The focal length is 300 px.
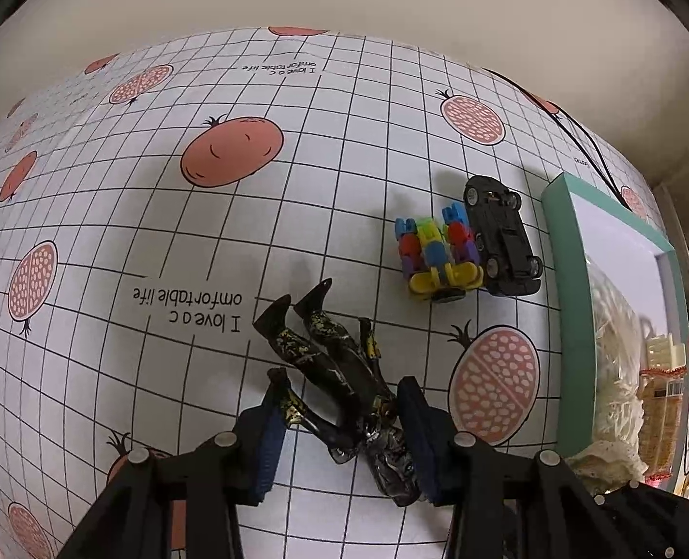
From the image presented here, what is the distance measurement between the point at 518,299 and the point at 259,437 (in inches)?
6.27

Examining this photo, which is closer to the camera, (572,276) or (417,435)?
(417,435)

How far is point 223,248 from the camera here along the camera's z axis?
0.485 feet

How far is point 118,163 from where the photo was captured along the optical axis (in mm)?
162

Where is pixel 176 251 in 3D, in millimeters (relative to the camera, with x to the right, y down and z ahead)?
(-92, -17, 144)

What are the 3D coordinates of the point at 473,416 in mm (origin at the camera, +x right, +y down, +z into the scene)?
(68, 70, 133)

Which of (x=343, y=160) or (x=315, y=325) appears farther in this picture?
(x=343, y=160)

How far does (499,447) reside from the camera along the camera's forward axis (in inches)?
5.01

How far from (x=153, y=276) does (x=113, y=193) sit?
0.081 meters

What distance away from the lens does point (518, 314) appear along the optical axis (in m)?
0.155

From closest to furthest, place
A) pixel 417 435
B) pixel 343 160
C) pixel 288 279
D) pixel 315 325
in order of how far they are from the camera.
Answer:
pixel 417 435 < pixel 315 325 < pixel 288 279 < pixel 343 160

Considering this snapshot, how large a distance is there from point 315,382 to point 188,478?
0.217 feet

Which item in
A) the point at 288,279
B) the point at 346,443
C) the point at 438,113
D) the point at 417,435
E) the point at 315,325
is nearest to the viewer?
the point at 417,435

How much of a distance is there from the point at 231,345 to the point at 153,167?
137 mm

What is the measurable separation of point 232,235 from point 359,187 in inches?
3.03

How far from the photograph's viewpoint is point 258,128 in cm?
18.0

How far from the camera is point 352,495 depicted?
11.3 centimetres

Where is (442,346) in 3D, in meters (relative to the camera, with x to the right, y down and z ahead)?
(0.050, 0.033, 0.144)

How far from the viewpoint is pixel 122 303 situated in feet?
0.429

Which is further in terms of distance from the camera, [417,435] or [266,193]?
[266,193]

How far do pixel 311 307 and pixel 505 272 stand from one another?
0.320ft

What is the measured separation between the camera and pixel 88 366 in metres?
0.116

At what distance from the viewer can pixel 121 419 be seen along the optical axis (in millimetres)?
110
